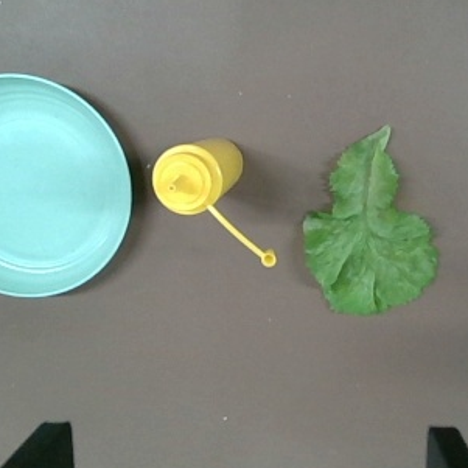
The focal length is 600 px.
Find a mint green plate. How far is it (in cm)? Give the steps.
Location: (17, 167)
Edges: (20, 75), (20, 296)
Span in pixels = 296 - 75 = 221 px
Physical span ≈ 19.8 cm
Distance = focal length * physical span / span in pixels = 600 * 19.8 / 221 = 53.8 cm
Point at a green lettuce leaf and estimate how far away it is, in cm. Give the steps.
Location: (370, 249)
Edges: (335, 165), (393, 306)
Span in pixels = sqrt((393 - 335)^2 + (306 - 165)^2) = 152 px
Physical span ≈ 14.2 cm
Distance = focal length * physical span / span in pixels = 600 * 14.2 / 152 = 56.1 cm
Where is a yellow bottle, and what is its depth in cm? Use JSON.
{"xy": [193, 171], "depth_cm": 39.3}
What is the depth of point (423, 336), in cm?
56.8
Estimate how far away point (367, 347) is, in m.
0.572
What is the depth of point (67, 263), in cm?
55.2
